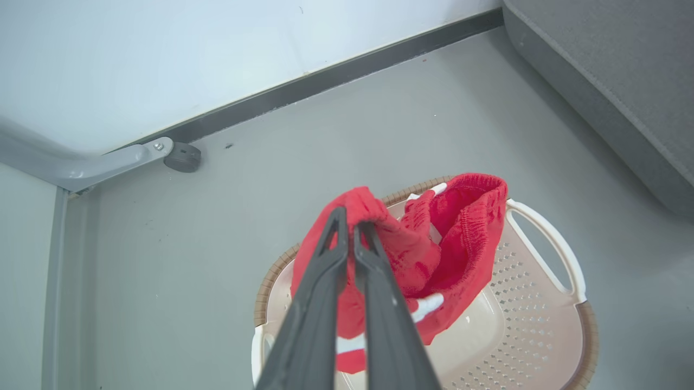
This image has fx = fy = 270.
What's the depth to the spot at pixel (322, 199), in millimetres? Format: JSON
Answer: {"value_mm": 487}
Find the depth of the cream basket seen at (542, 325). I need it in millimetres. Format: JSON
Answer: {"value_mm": 283}
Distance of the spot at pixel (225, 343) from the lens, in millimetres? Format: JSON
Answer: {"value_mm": 411}
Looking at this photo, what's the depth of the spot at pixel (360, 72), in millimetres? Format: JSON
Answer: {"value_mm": 566}
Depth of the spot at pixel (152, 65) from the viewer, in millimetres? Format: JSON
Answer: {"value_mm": 405}
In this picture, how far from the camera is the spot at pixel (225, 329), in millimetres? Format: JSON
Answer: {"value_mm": 418}
